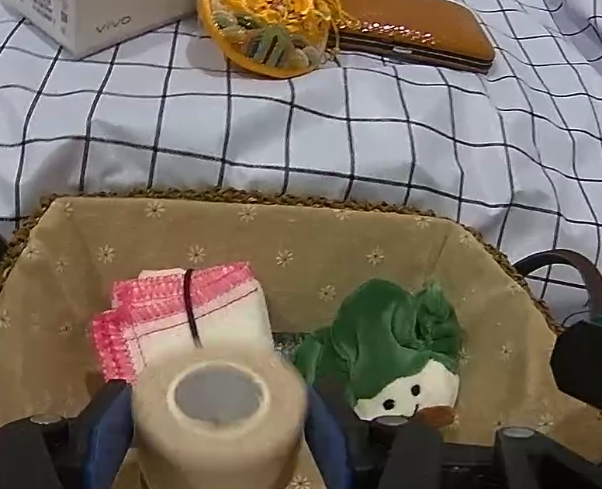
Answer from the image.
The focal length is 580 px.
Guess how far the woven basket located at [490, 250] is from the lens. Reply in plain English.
Maybe 297 mm.
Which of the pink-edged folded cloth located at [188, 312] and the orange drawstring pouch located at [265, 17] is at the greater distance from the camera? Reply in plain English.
The orange drawstring pouch is further.
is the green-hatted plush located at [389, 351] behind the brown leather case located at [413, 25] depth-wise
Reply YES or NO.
NO
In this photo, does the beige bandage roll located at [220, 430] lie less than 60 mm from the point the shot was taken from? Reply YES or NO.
NO
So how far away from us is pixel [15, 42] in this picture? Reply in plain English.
It's roughly 307 mm from the lens.
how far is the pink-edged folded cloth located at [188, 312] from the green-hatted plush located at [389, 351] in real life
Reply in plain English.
~95 mm
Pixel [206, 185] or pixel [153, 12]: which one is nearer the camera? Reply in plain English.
Closer: pixel [206, 185]
